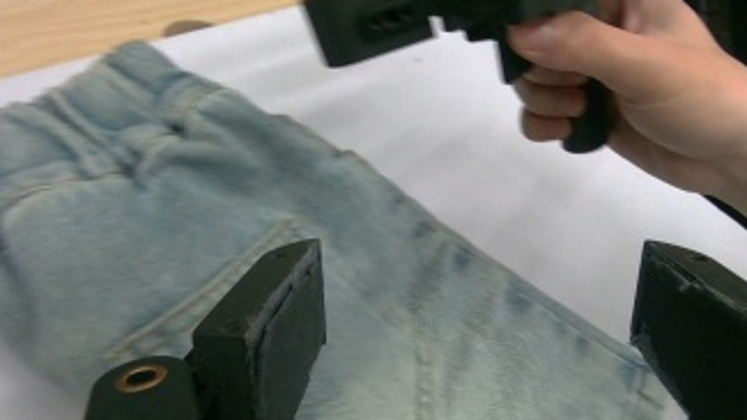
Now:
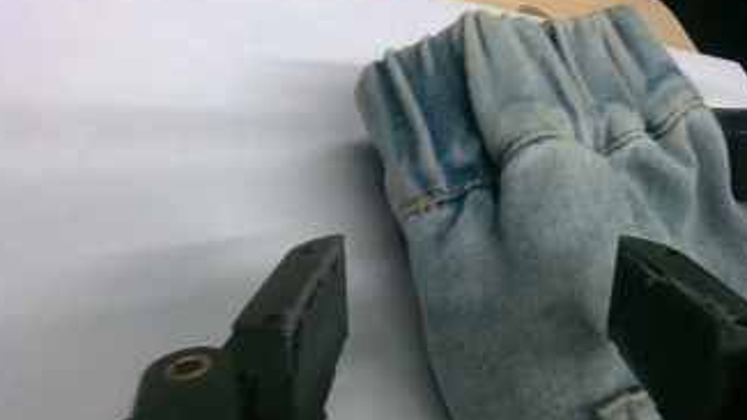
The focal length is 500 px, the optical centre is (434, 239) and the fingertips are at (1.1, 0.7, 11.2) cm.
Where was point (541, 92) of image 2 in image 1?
[35, 157]
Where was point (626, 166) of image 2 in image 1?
[164, 166]
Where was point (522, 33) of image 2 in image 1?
[12, 116]
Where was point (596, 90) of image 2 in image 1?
[110, 123]
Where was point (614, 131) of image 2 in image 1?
[133, 148]
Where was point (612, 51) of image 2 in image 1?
[118, 87]
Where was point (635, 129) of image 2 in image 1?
[152, 138]
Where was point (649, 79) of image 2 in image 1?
[156, 93]
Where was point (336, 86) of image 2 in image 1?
out of view
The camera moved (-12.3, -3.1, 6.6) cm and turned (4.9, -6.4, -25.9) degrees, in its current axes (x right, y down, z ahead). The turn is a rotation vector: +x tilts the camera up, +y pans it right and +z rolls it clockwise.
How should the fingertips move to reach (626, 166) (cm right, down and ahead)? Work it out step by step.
Match in image 1: (164, 166)
Lens distortion: small
With the camera's turn undone = (164, 166) rotated by (-4.9, 6.4, 25.9) degrees = (280, 119)
Disparity in x = 280 - 626 = -346 px
Pixels from centre = 280 - 434 = -154 px
Depth = (focal length · move right - pixels from centre · move ahead) / disparity = (500 · (-12.3) - (-154) · 6.6) / (-346) = (-6150 - (-1016.4)) / (-346) = -5133.6 / (-346) = 14.8 cm
Right of the camera = (x - centre x) · depth / focal length = (626 - 434) · 14.8 / 500 = 5.7 cm
Down from the camera = (y - centre y) · depth / focal length = (166 - 239) · 14.8 / 500 = -2.2 cm
Offset = (right, down, depth) - fingertips = (5.7, -2.2, 14.8) - (1.1, 0.7, 11.2) = (4.6, -2.9, 3.6) cm
If I closed now, would that point be between the fingertips? no
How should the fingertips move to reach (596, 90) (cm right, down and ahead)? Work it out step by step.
Match in image 1: (110, 123)
Lens distortion: small
With the camera's turn undone = (110, 123) rotated by (-4.9, 6.4, 25.9) degrees = (255, 64)
Disparity in x = 255 - 596 = -341 px
Pixels from centre = 255 - 434 = -179 px
Depth = (focal length · move right - pixels from centre · move ahead) / disparity = (500 · (-12.3) - (-179) · 6.6) / (-341) = (-6150 - (-1181.4)) / (-341) = -4968.6 / (-341) = 14.6 cm
Right of the camera = (x - centre x) · depth / focal length = (596 - 434) · 14.6 / 500 = 4.7 cm
Down from the camera = (y - centre y) · depth / focal length = (90 - 239) · 14.6 / 500 = -4.4 cm
Offset = (right, down, depth) - fingertips = (4.7, -4.4, 14.6) - (1.1, 0.7, 11.2) = (3.6, -5.1, 3.4) cm
If I closed now, would that point be between the fingertips? no
